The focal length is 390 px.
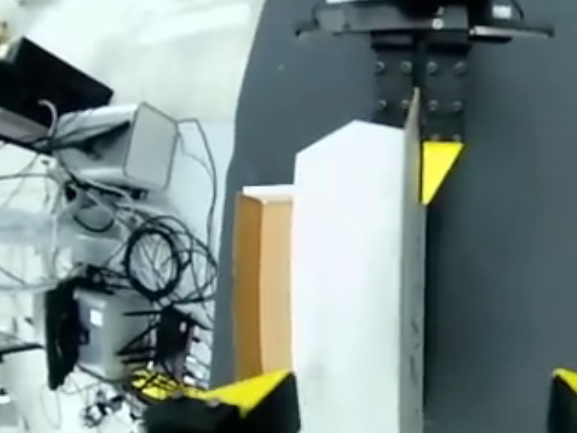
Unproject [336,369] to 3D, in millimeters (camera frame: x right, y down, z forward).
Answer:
(15, 54, 129)

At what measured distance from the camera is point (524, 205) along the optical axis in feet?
0.904

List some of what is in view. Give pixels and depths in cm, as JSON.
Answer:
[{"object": "white lid", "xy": [354, 328], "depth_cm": 13.0}]

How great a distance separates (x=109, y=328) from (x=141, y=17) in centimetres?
137.2

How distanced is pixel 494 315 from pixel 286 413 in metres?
0.243

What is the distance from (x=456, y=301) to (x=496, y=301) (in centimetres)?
3.4

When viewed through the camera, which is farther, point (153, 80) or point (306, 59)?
point (153, 80)

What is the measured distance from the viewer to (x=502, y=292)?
0.274 m

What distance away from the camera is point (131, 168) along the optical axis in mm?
1043

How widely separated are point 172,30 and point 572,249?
1660 mm

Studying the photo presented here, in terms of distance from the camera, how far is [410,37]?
17.5 centimetres

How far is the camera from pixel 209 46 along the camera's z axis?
1382 mm

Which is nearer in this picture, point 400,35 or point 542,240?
point 400,35

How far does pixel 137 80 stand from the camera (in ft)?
4.906

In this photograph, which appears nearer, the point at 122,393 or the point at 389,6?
the point at 389,6

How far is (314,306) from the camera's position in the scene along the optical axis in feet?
0.438

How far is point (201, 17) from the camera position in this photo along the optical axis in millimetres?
1433

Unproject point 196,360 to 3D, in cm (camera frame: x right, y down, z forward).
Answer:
(-30.4, 42.0, 110.5)
